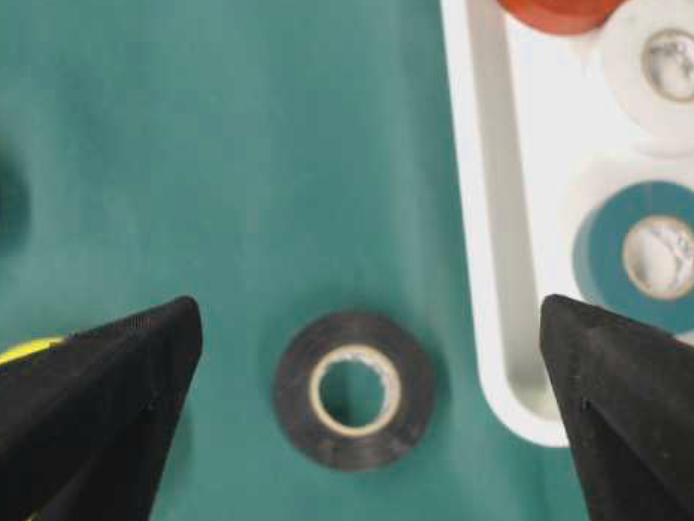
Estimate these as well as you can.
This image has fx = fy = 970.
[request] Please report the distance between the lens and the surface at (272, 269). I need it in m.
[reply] 0.414 m.
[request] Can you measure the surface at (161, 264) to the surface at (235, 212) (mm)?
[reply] 38 mm.
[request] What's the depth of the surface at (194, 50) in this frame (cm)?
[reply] 43.0 cm.
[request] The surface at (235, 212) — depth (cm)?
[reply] 41.7 cm.
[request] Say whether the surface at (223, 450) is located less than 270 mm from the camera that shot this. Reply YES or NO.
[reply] NO.
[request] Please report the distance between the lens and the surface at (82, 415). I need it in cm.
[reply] 11.1 cm.
